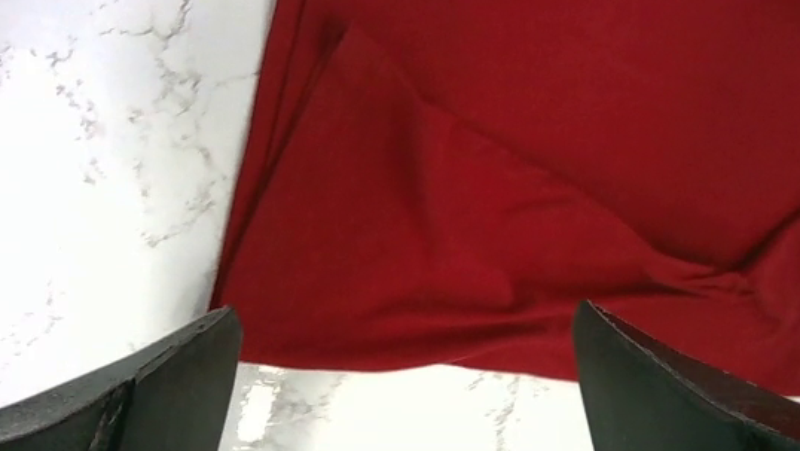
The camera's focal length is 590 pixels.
* **distance, fingertips to the red cloth at 542,98:** 24 centimeters
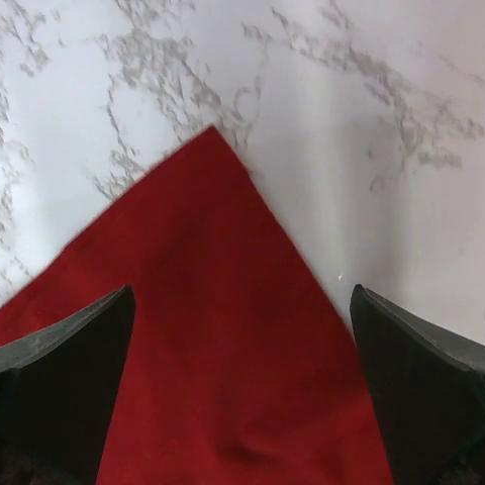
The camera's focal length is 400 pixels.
* **distance, fingertips to the red cloth at 244,389:** 4 centimeters
